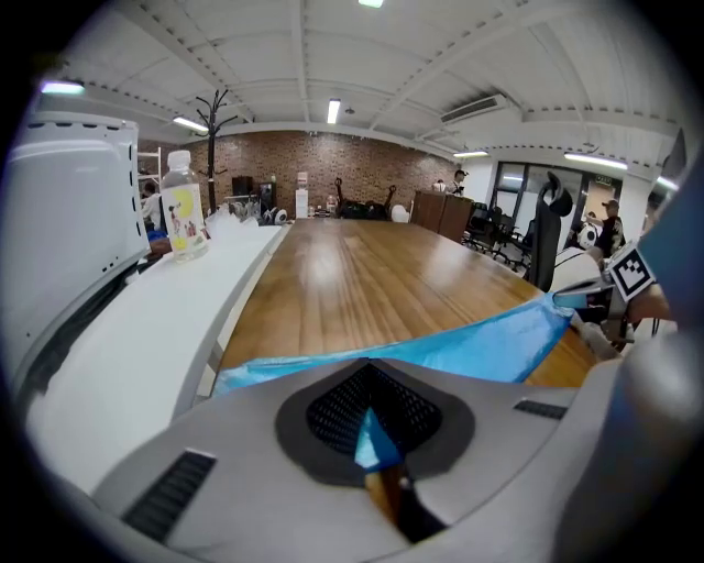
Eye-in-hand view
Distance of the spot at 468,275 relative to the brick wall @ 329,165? 15.5 feet
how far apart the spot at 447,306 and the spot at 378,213 12.8 feet
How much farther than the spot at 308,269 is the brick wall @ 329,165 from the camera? 11.7 feet
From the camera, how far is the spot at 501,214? 10.4 feet
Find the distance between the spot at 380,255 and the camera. 1.2 feet
